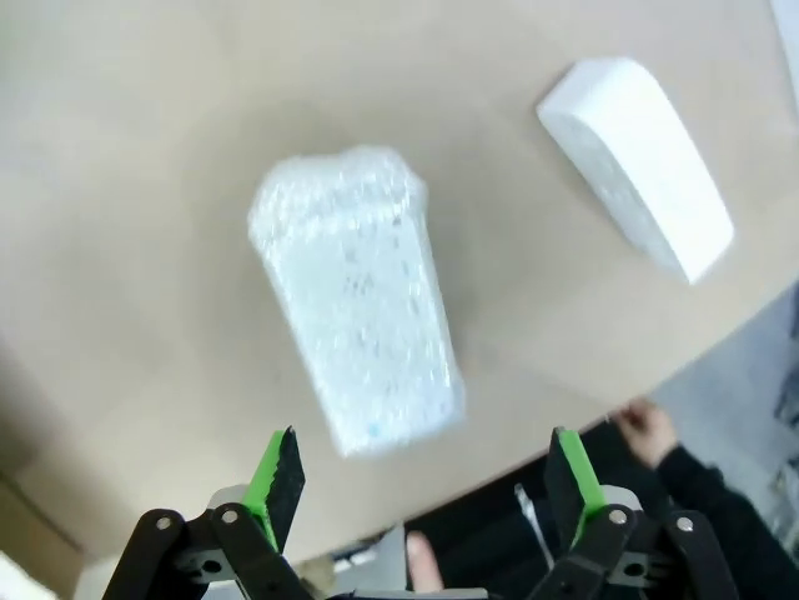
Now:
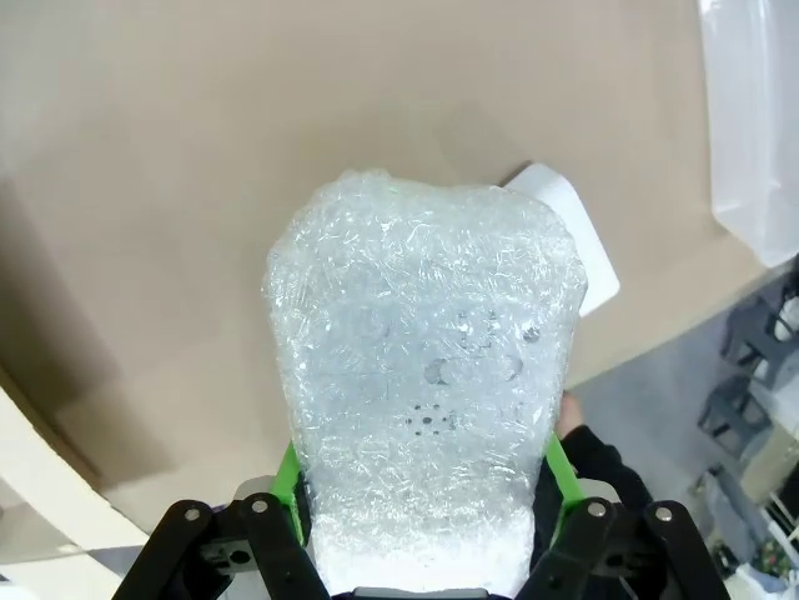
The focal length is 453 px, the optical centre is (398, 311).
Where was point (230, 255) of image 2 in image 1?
[166, 250]
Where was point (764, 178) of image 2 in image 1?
out of view
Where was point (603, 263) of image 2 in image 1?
[708, 190]
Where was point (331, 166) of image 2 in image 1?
[286, 99]
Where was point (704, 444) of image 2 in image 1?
[781, 435]
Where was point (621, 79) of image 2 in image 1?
out of view
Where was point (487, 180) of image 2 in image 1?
[519, 96]
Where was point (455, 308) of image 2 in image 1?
moved
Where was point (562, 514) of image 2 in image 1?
on the gripper
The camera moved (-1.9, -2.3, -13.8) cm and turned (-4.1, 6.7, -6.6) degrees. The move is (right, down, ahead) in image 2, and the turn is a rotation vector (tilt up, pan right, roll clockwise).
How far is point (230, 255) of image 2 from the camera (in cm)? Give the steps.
Match in image 1: (166, 250)
Lens distortion: too large to triangulate
Depth by eye ≈ 36.0 cm
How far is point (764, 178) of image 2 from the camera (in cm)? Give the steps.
Match in image 1: out of view, so can't triangulate
Depth by eye ≈ 31.9 cm
